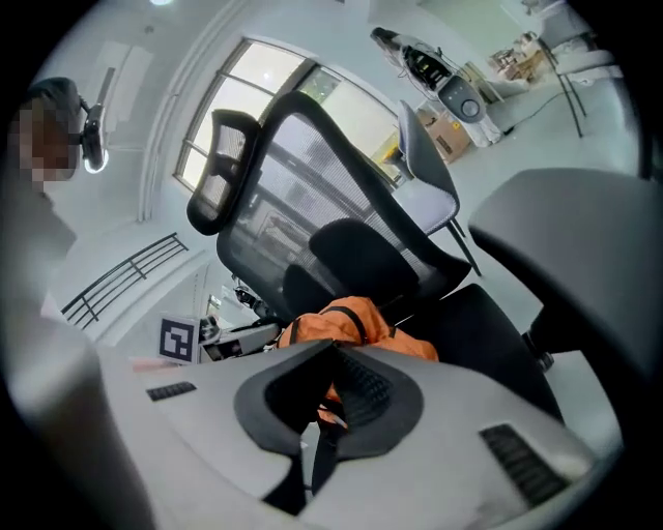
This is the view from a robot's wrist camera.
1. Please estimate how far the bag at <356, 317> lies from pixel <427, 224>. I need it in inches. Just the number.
21.9
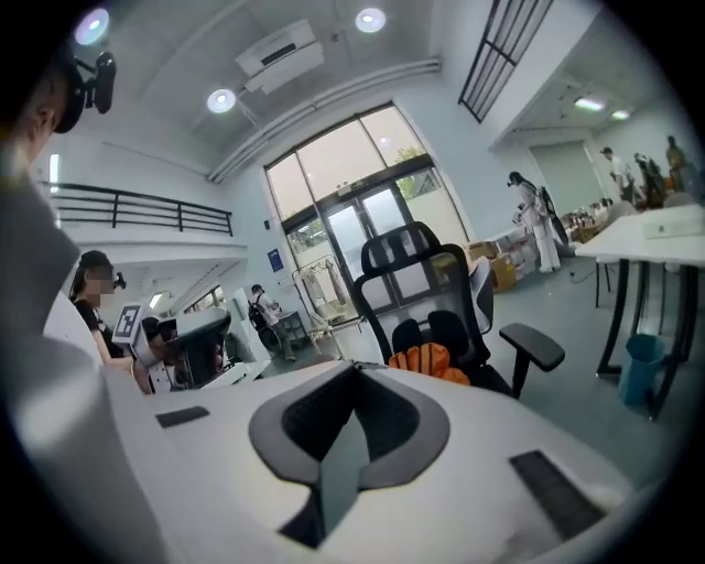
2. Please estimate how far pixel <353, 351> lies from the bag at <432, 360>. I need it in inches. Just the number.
77.3
